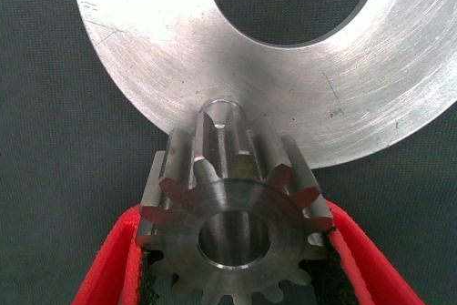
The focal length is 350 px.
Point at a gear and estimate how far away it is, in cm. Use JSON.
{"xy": [234, 209], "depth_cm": 7.2}
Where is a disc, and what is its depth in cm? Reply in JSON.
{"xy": [353, 91], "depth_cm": 11.2}
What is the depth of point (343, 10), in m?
0.110
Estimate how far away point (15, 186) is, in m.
0.144
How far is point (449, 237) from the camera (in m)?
0.133
